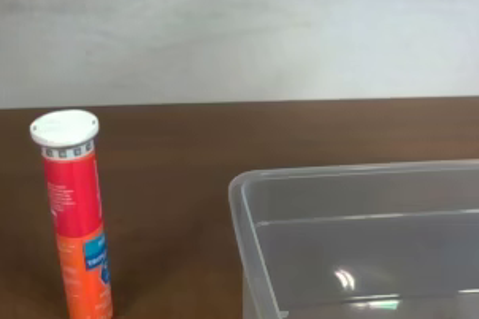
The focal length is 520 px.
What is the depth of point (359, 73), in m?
0.632
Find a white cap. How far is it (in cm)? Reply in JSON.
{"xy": [62, 129], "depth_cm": 26.3}
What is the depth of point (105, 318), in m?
0.327
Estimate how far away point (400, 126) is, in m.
0.578
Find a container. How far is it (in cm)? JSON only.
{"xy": [394, 248], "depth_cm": 32.3}
